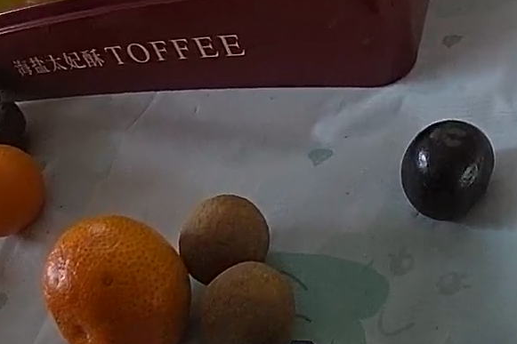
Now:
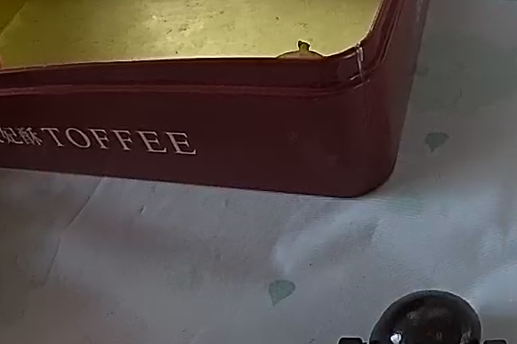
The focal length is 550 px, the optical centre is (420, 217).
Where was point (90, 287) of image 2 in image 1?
[149, 173]
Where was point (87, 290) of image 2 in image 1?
[146, 175]
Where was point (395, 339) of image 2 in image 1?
[420, 159]
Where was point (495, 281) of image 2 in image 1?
[505, 136]
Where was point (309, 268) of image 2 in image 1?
[345, 138]
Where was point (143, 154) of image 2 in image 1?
[198, 60]
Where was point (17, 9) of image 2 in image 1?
out of view
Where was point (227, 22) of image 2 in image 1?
out of view
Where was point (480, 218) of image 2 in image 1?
[491, 92]
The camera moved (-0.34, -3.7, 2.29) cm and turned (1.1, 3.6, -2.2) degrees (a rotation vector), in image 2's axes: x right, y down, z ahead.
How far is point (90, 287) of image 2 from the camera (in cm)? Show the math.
Match in image 1: (149, 173)
Lens distortion: too large to triangulate
Estimated depth ~ 14.4 cm
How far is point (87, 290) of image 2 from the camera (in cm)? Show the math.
Match in image 1: (146, 175)
Lens distortion: too large to triangulate
Estimated depth ~ 14.4 cm
